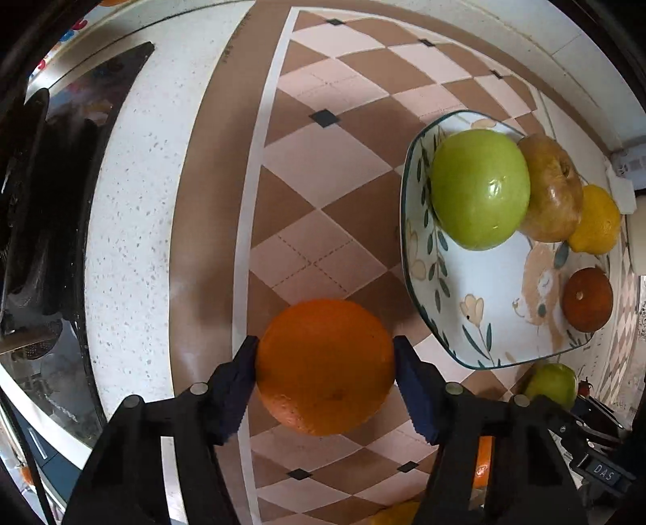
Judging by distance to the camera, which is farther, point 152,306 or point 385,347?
point 152,306

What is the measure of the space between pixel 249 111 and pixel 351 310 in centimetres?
13.4

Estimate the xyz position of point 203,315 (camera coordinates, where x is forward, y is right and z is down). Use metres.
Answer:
(0.129, -0.070, 0.024)

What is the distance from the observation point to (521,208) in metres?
0.08

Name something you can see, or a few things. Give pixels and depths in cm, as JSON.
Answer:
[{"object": "plate", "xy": [416, 283], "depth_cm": 10.9}]

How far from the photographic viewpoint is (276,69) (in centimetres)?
12.7

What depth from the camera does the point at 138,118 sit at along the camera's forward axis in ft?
0.39

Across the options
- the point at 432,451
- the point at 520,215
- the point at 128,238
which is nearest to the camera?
the point at 520,215

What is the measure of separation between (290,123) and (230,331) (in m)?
0.13

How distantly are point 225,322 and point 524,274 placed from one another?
8.05 inches

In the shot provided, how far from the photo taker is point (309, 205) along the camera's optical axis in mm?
132

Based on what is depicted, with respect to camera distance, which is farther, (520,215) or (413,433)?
(413,433)

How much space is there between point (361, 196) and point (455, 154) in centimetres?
6.0

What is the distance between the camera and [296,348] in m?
0.09

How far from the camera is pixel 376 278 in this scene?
0.447 ft

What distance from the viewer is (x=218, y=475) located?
0.04m

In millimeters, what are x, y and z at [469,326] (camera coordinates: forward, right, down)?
(128, 87, 31)

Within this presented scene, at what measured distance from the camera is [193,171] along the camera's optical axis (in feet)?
0.41
